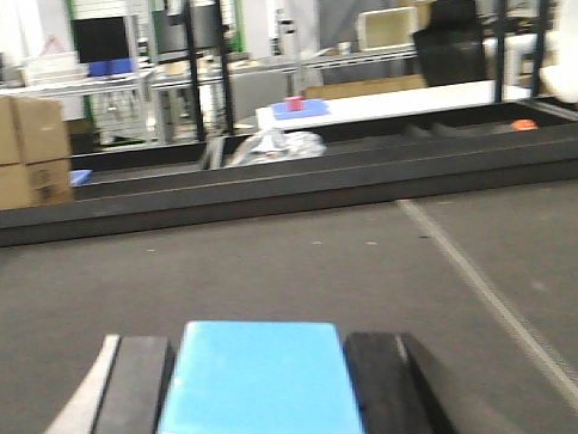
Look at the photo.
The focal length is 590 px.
the blue block at pixel [262, 409] z-depth ... 8.6 cm
the spot at [355, 110] distance from viewpoint ... 236.6 cm
closer one (the spot at [198, 301], the spot at [425, 105]) ... The spot at [198, 301]
the spot at [123, 188] or the spot at [49, 316] in front ... The spot at [49, 316]
distance from camera to the spot at [577, 175] ... 118.6 cm
the spot at [338, 386] camera depth ... 9.3 cm
